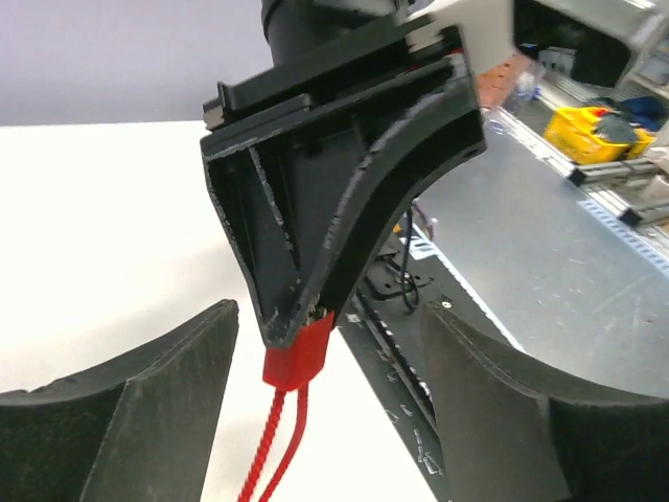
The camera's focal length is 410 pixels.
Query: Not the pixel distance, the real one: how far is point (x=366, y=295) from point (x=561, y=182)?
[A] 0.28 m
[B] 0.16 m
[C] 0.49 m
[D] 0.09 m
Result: C
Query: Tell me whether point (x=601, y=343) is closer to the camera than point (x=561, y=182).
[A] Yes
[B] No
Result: A
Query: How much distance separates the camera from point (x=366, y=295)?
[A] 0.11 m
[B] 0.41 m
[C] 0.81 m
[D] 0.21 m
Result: B
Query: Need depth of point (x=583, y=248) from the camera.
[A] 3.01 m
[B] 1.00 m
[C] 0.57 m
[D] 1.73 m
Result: C
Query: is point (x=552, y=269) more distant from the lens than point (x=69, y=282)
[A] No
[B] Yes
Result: B
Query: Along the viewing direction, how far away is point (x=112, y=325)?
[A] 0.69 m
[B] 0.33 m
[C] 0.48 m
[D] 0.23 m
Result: B
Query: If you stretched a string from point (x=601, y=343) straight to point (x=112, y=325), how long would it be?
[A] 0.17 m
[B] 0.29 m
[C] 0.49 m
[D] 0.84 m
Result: C
